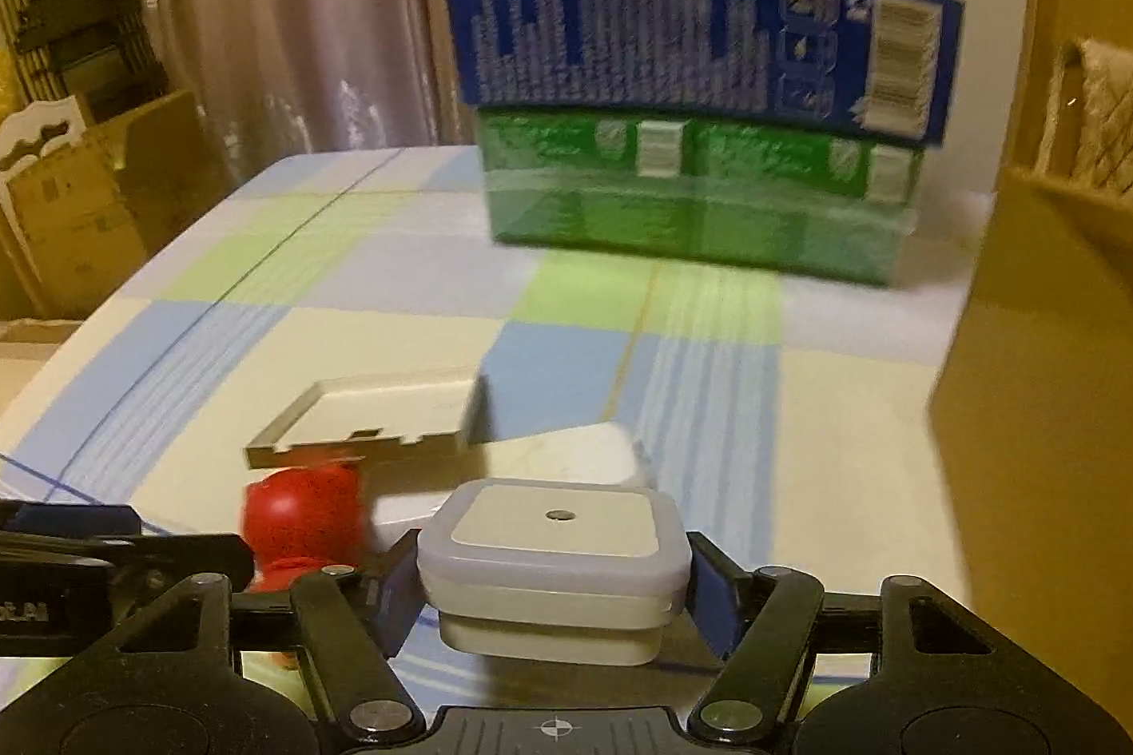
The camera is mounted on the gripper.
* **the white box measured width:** 5.2 centimeters.
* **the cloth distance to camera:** 35.1 centimeters.
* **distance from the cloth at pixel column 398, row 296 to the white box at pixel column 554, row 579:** 27.8 centimeters.
